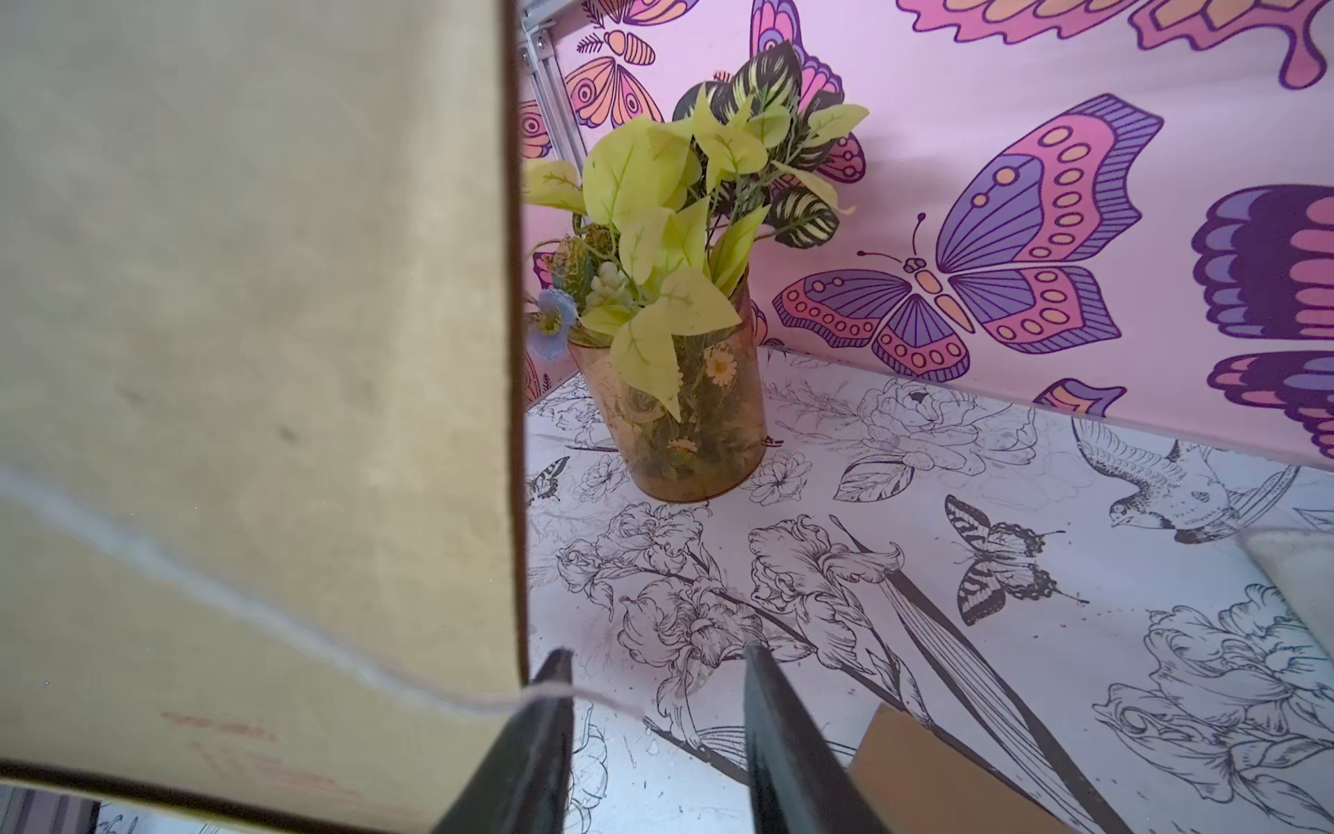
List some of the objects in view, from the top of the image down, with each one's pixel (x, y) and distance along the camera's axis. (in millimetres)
1. artificial green plant: [668, 218]; 239 mm
2. amber plastic flower pot: [717, 441]; 394 mm
3. brown cardboard piece: [914, 782]; 236 mm

